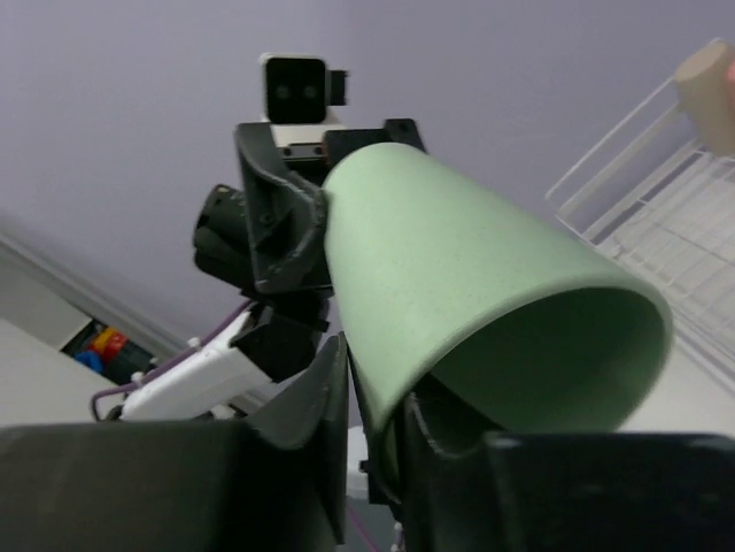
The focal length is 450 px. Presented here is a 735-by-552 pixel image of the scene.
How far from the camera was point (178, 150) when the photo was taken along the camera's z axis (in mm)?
623

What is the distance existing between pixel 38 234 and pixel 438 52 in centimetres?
63.5

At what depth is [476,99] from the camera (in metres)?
0.61

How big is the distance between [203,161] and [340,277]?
1.835ft

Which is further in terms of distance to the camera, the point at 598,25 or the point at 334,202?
the point at 598,25

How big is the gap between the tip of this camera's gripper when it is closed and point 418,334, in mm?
50

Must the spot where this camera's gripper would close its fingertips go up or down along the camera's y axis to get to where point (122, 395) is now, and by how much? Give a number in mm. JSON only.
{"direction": "down", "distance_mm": 101}

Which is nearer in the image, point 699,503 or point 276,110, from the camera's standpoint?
point 699,503

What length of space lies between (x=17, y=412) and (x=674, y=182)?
7.562ft

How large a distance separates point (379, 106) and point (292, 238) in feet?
1.48

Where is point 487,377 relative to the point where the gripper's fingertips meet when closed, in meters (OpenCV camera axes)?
(0.042, 0.017, 0.015)

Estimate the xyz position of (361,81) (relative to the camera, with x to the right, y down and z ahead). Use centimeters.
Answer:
(-2.0, -26.5, 59.2)

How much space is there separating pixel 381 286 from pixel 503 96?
1.870 feet

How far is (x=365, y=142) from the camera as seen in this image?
0.28m

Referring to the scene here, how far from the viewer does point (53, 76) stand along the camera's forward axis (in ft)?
1.90

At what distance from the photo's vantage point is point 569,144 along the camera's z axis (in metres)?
0.64

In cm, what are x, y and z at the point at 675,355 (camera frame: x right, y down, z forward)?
(30.4, 7.4, 45.4)

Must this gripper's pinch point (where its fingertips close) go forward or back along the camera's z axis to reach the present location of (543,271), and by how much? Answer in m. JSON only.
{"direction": "back", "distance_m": 0.051}

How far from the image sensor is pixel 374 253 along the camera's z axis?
134 mm

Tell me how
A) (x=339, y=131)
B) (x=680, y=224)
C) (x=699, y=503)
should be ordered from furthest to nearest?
(x=680, y=224) → (x=339, y=131) → (x=699, y=503)

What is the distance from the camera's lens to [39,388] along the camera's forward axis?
1.91 metres

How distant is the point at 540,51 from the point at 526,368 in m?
0.56

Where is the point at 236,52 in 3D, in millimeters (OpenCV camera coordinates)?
(-180, -294, 572)

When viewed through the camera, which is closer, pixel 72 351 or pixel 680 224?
pixel 680 224

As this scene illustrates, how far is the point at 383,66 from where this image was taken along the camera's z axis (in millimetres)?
584

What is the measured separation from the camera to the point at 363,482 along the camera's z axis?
0.48m

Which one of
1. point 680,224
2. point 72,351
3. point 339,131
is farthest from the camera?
point 72,351
